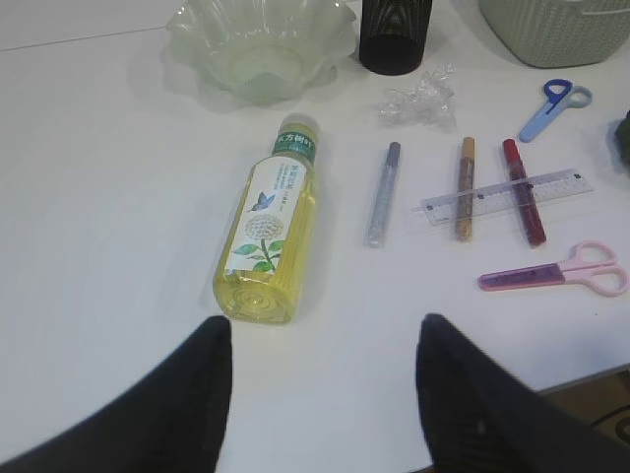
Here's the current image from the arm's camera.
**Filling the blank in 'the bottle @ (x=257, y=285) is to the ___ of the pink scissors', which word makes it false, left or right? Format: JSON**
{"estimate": "right"}

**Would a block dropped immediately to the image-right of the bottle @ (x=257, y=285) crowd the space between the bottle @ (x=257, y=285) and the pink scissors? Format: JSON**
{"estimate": "yes"}

